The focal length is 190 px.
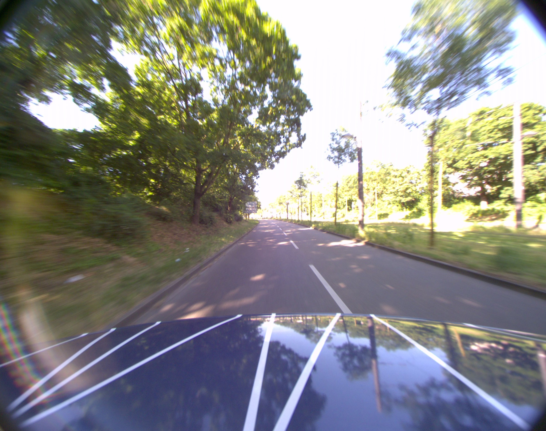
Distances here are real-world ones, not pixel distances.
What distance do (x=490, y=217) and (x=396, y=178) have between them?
16720mm

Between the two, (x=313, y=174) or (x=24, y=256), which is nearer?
(x=24, y=256)

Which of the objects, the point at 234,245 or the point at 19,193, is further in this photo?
the point at 234,245

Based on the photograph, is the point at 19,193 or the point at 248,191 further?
the point at 248,191

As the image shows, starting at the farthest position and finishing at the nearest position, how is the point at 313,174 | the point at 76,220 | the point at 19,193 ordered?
the point at 313,174
the point at 76,220
the point at 19,193

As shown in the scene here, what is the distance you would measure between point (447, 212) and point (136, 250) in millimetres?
37024

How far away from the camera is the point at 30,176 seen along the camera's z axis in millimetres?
4922

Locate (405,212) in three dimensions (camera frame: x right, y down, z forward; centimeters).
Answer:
(2451, -94, 3570)

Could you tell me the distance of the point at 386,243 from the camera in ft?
26.5

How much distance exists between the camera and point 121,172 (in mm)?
9556

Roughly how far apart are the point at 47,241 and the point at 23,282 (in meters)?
1.49

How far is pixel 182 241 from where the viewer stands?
8714 millimetres

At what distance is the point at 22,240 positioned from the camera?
3.86 meters

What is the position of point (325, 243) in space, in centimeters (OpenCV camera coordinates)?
(287, 144, 1067)

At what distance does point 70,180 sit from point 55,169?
2173 mm

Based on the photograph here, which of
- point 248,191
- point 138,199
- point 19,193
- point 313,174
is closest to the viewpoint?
point 19,193

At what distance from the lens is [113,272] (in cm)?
440

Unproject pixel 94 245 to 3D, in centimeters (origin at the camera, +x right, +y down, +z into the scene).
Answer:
(-449, 71, 479)

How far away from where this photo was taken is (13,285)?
3.03m

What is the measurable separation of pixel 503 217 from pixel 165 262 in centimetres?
3178

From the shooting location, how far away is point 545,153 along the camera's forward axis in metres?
19.0

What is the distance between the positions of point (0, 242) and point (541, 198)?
36.9m

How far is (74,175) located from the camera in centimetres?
745
